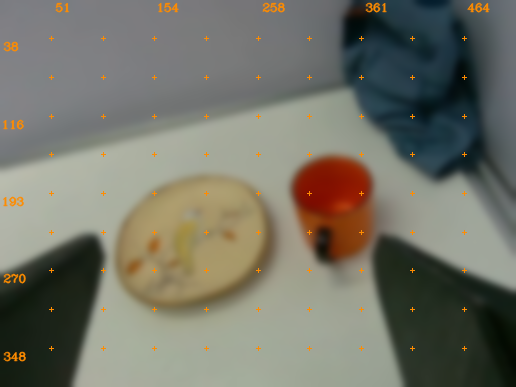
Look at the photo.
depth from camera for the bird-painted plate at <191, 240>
0.576 m
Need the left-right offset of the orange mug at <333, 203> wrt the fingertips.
right: 0.117 m
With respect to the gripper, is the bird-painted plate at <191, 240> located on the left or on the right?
left
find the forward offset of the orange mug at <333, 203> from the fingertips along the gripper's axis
0.256 m
